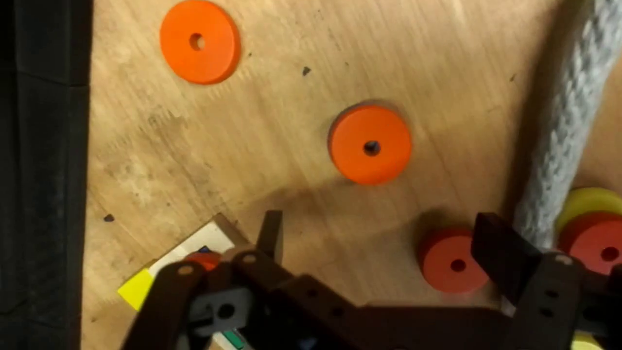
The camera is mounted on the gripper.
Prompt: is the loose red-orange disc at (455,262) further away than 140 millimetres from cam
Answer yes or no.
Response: yes

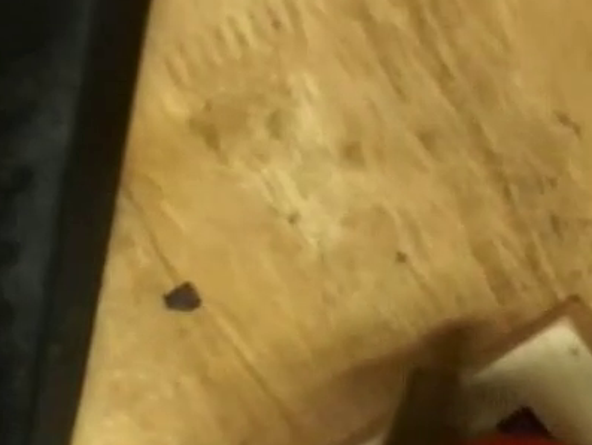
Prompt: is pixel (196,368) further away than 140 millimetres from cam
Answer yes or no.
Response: yes

